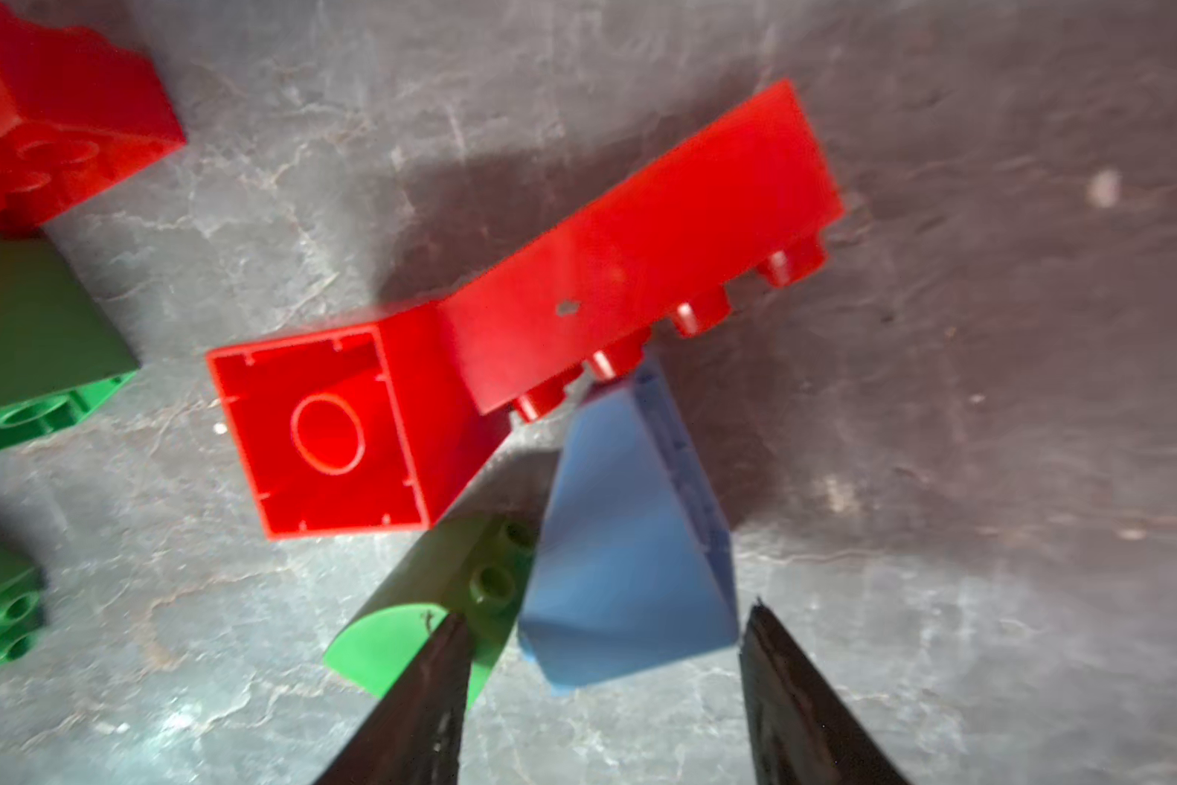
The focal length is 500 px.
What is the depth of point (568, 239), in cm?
7.7
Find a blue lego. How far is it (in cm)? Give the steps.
Location: (628, 606)
Opposite edges: (576, 412), (647, 668)
Size in pixels = sqrt((647 - 576)^2 + (668 - 412)^2) = 266 px
Actual size: about 4.6 cm
Distance = focal length * actual size / size in pixels = 500 * 4.6 / 266 = 8.6 cm
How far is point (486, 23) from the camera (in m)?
0.100
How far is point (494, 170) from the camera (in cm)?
10.7
